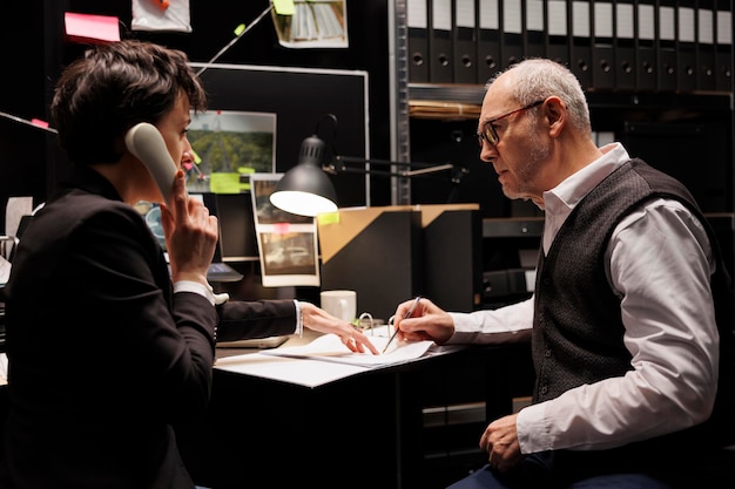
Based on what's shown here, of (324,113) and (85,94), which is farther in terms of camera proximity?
(324,113)

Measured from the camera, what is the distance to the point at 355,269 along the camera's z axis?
2182 mm

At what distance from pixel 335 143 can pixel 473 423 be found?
114 cm

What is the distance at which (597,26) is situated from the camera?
8.26 feet

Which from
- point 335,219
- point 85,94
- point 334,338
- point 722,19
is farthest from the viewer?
point 722,19

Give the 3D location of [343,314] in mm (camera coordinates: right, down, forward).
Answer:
(-61, 179, 2012)

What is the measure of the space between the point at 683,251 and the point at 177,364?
803mm

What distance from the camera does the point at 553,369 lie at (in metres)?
1.42

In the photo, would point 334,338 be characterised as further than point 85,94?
Yes

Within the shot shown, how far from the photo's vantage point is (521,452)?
131cm

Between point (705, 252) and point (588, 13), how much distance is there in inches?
55.9

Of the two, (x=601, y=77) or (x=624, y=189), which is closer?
(x=624, y=189)

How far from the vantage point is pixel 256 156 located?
2.45m

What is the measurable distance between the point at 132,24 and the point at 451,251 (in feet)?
3.80

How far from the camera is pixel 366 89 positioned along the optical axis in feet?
8.65

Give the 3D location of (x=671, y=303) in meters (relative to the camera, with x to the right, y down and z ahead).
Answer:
(0.47, 0.09, 1.22)

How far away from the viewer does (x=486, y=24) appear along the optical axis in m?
2.43

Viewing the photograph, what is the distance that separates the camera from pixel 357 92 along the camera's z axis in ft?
8.61

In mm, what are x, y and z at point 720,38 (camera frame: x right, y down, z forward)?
(1184, -693, 2660)

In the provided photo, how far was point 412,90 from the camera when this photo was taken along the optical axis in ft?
7.98

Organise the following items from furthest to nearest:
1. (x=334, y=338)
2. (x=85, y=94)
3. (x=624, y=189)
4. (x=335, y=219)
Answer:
1. (x=335, y=219)
2. (x=334, y=338)
3. (x=624, y=189)
4. (x=85, y=94)

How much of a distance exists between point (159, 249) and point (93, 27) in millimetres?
1433

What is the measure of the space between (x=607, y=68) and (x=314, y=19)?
0.96 m
